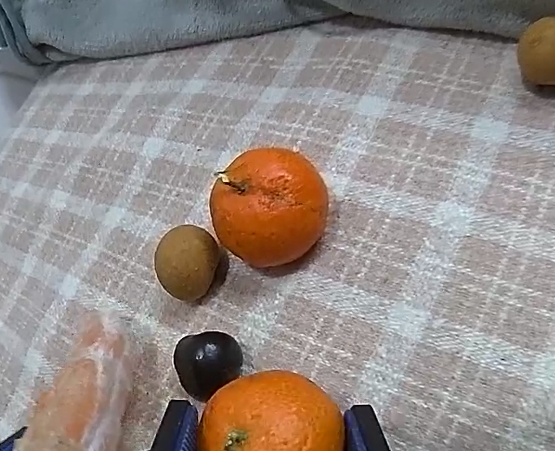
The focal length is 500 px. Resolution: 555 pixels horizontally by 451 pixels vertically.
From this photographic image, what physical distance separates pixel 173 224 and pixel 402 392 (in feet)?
0.393

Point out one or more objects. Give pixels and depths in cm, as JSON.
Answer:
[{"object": "orange", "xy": [271, 443], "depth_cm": 10.4}]

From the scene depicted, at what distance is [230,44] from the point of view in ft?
0.827

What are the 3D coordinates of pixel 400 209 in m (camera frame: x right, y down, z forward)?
(0.042, -0.006, 0.171)

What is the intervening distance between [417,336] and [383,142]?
7.6 centimetres

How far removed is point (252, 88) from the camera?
0.749 ft

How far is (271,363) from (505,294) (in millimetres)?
80

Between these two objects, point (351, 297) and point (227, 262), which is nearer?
point (351, 297)

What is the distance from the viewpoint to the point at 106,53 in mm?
294

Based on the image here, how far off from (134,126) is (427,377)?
189 millimetres

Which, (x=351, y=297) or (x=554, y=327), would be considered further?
(x=351, y=297)

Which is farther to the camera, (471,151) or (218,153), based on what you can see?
(218,153)

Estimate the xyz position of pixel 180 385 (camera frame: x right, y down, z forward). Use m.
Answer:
(-0.036, 0.059, 0.176)

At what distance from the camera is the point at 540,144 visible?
0.158 meters

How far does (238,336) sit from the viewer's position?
0.174m

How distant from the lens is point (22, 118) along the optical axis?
32.5cm

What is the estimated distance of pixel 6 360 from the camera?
220mm

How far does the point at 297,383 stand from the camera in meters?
0.116
